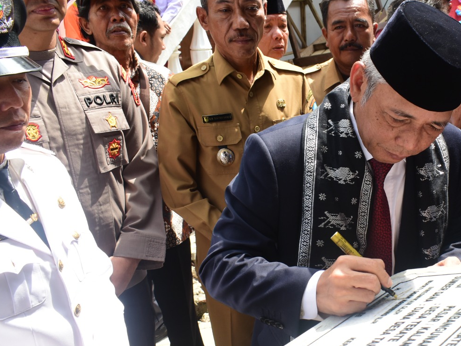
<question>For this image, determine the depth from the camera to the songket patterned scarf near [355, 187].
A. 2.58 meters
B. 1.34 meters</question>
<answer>B</answer>
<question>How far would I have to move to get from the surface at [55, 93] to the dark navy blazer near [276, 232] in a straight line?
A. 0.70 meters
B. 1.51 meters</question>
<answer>A</answer>
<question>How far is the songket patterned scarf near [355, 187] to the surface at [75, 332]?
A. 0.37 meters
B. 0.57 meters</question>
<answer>B</answer>
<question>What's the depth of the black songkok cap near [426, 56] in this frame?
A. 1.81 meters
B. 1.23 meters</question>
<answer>B</answer>
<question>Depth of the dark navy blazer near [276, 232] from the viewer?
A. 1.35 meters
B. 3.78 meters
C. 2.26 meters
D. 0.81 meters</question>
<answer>A</answer>
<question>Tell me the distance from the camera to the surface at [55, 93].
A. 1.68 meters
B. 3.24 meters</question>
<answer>A</answer>
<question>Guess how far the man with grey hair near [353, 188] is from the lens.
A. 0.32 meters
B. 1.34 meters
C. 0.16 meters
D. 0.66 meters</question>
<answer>B</answer>
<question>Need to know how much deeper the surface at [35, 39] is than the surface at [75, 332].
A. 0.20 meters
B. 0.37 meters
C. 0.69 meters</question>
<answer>B</answer>
